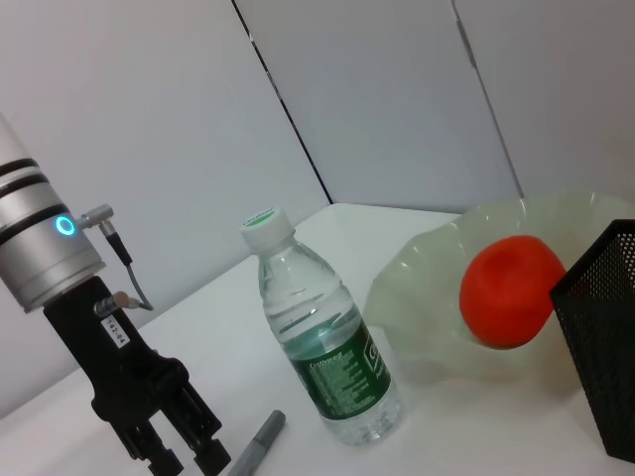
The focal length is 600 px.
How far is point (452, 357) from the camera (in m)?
0.418
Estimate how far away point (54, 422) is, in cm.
69.6
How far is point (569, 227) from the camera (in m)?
0.503
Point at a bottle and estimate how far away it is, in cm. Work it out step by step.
Location: (312, 312)
Opposite edges: (261, 212), (375, 440)
Apparent span = √((375 − 261)² + (440 − 212)²) = 255 px
Real span ≈ 18.1 cm
Depth = focal length × real span / apparent span = 600 × 18.1 / 255 = 42.6 cm
